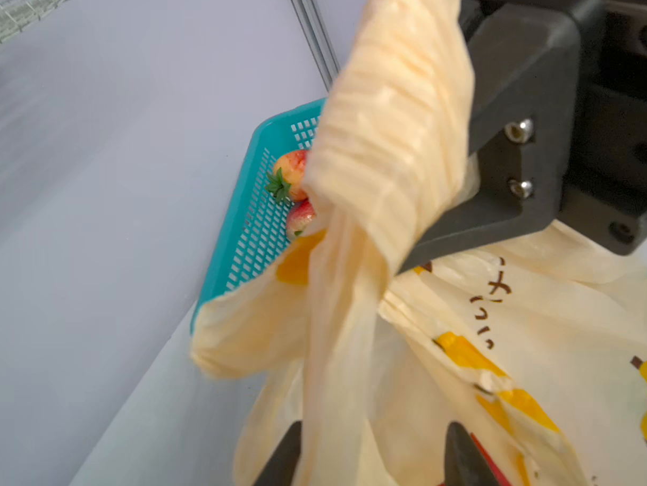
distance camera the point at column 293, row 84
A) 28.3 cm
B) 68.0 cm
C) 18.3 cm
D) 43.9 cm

B

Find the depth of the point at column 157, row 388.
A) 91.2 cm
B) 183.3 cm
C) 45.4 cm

C

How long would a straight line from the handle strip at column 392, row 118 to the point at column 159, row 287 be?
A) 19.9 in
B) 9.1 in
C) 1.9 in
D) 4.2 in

A

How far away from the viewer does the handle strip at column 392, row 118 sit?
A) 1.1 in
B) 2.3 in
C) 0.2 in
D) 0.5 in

B

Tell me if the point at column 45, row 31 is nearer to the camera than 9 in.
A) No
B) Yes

A

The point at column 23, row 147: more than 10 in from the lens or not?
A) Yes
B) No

A

